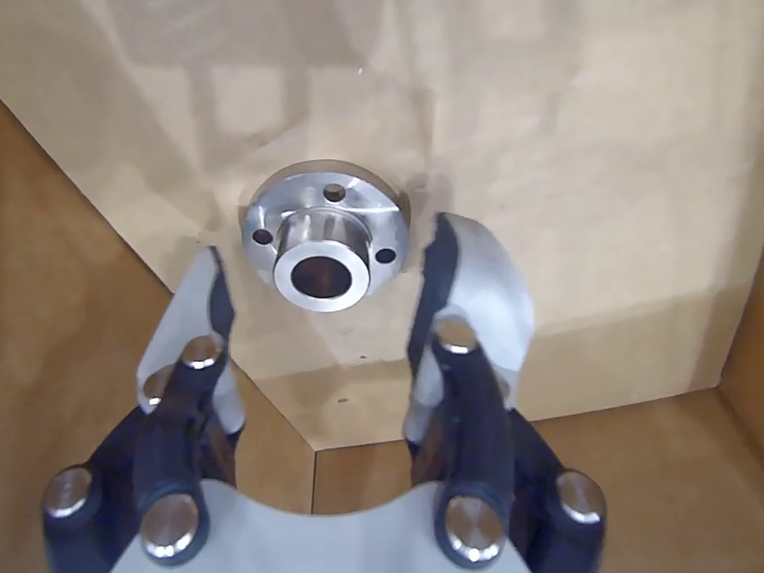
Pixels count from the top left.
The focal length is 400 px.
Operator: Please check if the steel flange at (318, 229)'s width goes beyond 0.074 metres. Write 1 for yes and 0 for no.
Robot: 0
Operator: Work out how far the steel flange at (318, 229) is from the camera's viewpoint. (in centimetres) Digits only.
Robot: 12.0
